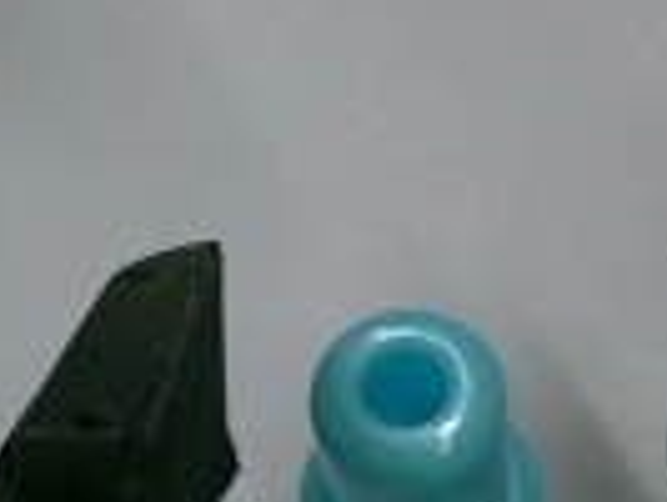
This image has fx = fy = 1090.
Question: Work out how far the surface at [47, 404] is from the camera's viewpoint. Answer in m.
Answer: It's about 0.074 metres away.

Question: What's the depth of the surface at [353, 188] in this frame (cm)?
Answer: Approximately 15.6 centimetres.

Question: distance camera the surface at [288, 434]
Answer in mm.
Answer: Its depth is about 135 millimetres.

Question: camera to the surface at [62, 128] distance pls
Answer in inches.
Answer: The depth is 6.7 inches.

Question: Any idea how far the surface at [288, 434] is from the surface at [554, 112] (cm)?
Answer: About 6.2 centimetres.

